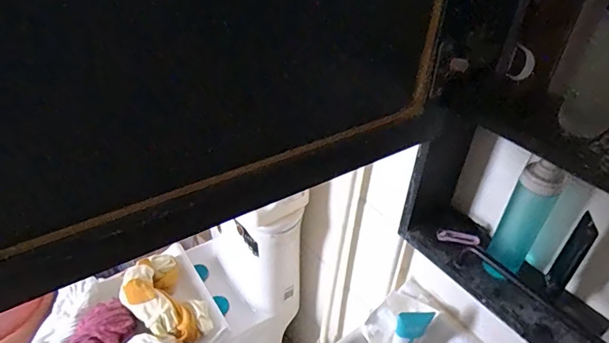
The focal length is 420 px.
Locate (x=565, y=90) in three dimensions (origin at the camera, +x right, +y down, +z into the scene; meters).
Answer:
(0.261, -0.081, 0.423)

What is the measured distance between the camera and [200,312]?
1123 millimetres

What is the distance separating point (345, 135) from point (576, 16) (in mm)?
242

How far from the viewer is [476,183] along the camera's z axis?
2.008ft

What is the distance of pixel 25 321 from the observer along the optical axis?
142.1 cm

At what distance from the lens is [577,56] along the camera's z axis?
410 millimetres

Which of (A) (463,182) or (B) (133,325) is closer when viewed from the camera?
(A) (463,182)

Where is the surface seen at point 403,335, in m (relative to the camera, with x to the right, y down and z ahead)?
(0.166, 0.275, 0.709)

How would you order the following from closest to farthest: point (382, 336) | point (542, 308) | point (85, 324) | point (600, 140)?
point (600, 140) → point (542, 308) → point (382, 336) → point (85, 324)

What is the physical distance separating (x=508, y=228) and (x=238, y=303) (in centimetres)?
88.9

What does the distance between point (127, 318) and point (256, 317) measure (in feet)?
1.111

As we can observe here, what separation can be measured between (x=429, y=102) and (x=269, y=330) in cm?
96.0

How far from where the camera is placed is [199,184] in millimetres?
354

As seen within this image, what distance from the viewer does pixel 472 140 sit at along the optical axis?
58.2cm

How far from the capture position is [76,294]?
114.3 centimetres

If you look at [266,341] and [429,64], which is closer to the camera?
[429,64]

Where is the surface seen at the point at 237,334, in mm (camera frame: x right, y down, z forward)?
(-185, 454, 1179)

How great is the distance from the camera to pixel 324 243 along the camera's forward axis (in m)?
1.169

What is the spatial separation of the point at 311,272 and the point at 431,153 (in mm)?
759

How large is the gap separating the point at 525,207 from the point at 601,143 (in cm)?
12.7

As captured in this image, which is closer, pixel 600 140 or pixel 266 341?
pixel 600 140

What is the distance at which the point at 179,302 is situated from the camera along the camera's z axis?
1.157 metres

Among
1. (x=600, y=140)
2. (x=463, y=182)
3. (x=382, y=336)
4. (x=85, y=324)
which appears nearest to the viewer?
(x=600, y=140)
